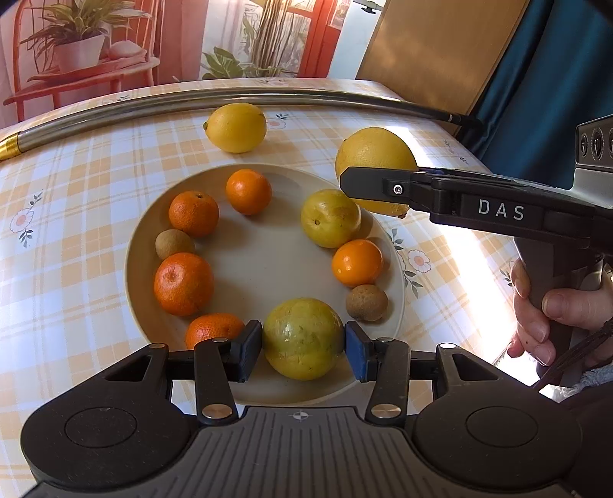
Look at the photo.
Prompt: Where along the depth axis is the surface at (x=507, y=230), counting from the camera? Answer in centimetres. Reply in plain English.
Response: Its depth is about 9.9 cm.

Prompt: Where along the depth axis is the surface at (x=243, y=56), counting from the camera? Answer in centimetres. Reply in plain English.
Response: Its depth is about 62.2 cm.

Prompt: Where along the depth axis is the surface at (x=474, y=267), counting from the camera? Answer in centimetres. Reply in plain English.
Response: Its depth is about 28.0 cm.

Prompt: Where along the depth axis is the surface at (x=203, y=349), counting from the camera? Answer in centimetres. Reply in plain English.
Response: Its depth is about 9.3 cm.

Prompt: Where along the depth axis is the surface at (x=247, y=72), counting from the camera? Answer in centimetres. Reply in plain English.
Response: Its depth is about 66.7 cm.

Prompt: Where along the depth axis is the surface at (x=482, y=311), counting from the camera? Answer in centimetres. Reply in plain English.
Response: Its depth is about 24.6 cm.

